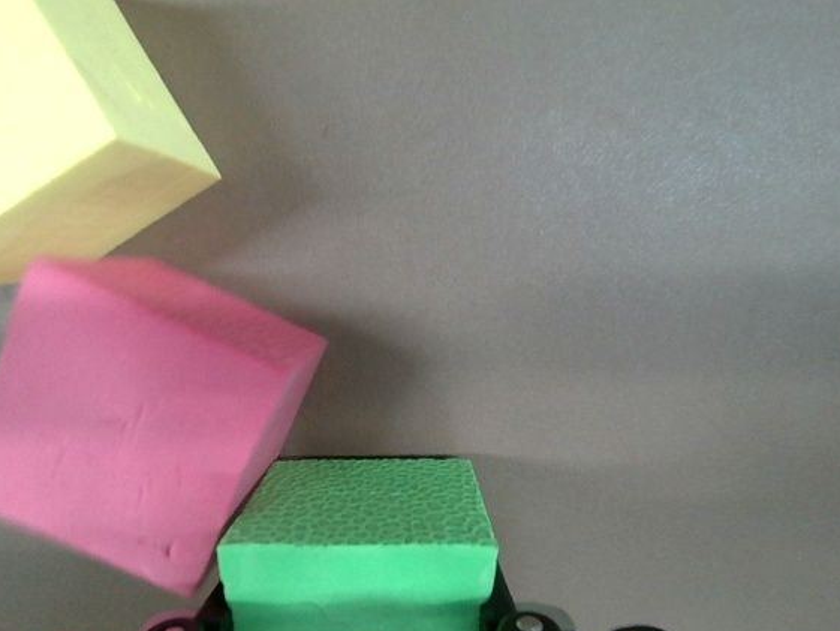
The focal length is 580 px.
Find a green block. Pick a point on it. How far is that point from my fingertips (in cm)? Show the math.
Where the fingertips would meet: at (366, 571), depth ≈ 16.4 cm
Green block: at (360, 561), depth ≈ 11.7 cm
Forward = object depth − fingertip depth = 11.7 − 16.4 = -4.7 cm
Right of the fingertips ≈ 0.2 cm
Down from the fingertips ≈ -1.9 cm
Straight-line distance = √(forward² + right² + down²) = √((-4.7)² + 0.2² + (-1.9)²) = 5.1 cm
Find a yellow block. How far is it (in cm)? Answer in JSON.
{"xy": [60, 147], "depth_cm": 11.3}
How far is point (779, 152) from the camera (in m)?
0.168
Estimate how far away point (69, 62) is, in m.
0.111
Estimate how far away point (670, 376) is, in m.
0.180
